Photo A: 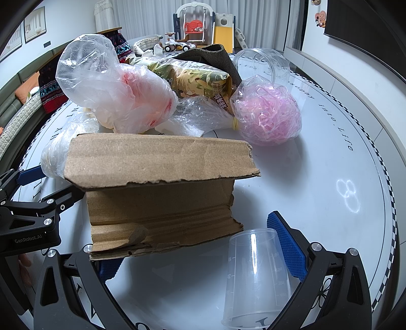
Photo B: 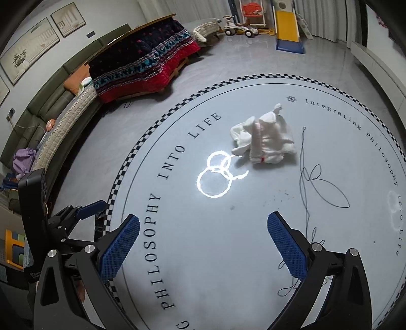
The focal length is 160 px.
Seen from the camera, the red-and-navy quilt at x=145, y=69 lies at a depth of 0.935 m.
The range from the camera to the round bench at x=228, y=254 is 0.191 m.
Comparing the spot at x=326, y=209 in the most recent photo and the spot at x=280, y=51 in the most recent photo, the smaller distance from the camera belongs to the spot at x=326, y=209 in the most recent photo.
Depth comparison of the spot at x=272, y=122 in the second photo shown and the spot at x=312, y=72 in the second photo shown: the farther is the spot at x=312, y=72 in the second photo shown.
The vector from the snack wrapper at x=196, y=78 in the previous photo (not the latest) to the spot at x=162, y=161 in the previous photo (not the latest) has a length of 0.111 m.
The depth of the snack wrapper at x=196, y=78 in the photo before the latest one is 0.133 m.
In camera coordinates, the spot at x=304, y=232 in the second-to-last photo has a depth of 0.104 m.
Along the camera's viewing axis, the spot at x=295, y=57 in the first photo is 1.318 m out.
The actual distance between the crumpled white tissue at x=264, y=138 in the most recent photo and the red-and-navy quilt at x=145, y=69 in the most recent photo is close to 1.142 m.
